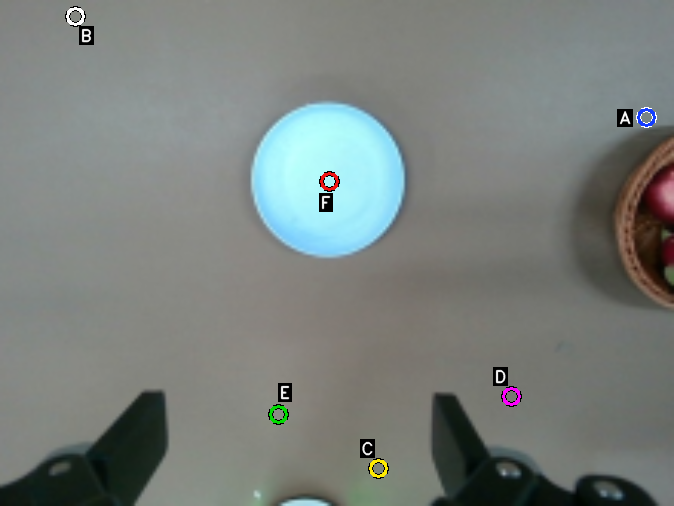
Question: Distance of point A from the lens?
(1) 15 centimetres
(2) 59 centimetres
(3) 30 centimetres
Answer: (2) 59 centimetres

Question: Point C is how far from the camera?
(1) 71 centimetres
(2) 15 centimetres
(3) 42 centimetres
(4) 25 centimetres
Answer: (1) 71 centimetres

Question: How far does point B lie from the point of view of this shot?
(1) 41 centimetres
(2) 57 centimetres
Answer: (2) 57 centimetres

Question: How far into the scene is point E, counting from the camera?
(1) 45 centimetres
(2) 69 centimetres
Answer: (2) 69 centimetres

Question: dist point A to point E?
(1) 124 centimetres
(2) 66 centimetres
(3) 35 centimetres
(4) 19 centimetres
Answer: (2) 66 centimetres

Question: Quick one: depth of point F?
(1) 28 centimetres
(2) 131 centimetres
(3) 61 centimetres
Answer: (3) 61 centimetres

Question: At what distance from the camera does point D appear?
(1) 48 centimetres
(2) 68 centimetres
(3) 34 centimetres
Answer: (2) 68 centimetres

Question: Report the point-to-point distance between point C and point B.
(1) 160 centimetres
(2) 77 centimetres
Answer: (2) 77 centimetres

